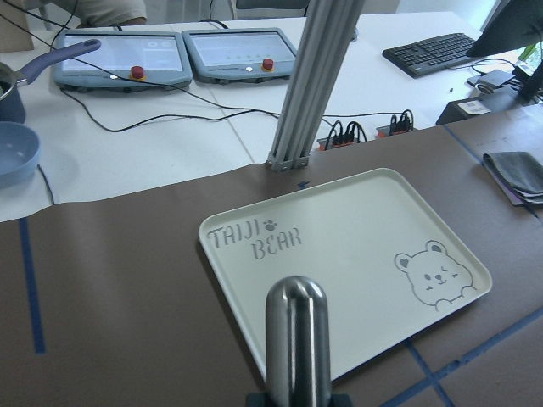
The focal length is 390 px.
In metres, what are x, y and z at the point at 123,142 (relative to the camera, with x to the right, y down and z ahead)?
(-0.288, -0.122, 0.766)

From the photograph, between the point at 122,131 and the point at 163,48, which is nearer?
the point at 122,131

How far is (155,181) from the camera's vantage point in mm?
705

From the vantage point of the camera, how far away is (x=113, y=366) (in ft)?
1.360

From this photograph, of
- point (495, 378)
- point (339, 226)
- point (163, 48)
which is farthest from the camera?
point (163, 48)

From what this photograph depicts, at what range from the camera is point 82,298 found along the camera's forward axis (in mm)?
458

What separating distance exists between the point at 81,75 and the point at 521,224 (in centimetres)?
89.8

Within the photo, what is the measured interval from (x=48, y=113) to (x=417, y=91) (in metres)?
0.868

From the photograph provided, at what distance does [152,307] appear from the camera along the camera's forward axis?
0.464 metres

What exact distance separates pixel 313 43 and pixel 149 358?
41.8cm

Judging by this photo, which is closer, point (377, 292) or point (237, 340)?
point (237, 340)

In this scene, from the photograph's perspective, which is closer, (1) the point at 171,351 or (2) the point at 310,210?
(1) the point at 171,351

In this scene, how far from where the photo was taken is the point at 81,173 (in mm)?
702

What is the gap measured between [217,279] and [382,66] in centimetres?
84.4

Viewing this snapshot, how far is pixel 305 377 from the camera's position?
0.132m

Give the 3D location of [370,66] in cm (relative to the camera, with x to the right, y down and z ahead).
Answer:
(26.9, -38.1, 107.9)

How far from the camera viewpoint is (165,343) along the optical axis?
1.440 feet

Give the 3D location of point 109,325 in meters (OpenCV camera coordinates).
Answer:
(-0.182, 0.134, 0.442)

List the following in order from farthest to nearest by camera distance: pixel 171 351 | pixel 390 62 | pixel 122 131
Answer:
pixel 390 62, pixel 122 131, pixel 171 351

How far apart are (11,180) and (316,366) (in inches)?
26.84

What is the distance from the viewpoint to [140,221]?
0.540 meters

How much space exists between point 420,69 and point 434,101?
113 millimetres

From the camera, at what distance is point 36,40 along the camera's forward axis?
920 millimetres
